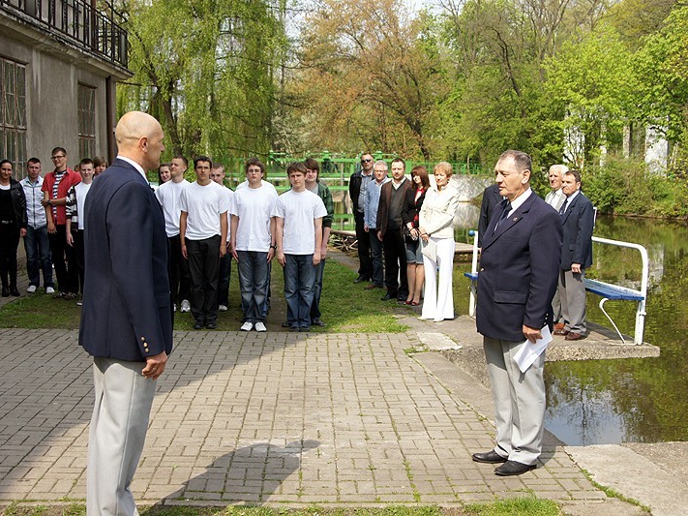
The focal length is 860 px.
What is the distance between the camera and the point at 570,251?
417 inches

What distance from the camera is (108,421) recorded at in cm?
447

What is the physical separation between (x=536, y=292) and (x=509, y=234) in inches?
17.7

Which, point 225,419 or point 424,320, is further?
point 424,320

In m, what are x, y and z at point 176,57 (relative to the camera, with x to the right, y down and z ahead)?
(-5.59, -6.69, 28.64)

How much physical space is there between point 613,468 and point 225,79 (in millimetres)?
24645

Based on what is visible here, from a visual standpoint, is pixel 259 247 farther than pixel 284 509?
Yes

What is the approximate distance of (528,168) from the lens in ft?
19.8

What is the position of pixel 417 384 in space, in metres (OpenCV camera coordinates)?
(0.72, 1.24, 8.37)

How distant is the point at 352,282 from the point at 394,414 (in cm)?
882

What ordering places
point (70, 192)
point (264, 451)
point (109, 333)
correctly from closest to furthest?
point (109, 333) < point (264, 451) < point (70, 192)

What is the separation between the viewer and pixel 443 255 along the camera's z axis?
38.6 feet

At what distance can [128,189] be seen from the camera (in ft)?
14.3

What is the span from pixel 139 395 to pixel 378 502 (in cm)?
170

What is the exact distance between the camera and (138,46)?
2829 centimetres

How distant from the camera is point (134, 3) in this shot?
96.5 ft

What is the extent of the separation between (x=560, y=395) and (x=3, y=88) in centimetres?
1286

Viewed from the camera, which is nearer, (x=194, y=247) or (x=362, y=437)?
(x=362, y=437)

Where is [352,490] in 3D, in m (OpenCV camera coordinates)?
(0.06, 1.50, 5.52)

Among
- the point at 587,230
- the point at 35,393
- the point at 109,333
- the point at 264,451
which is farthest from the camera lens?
the point at 587,230

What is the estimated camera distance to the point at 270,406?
7.55 meters

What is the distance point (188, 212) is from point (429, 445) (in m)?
5.70

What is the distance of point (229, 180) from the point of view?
1276 inches
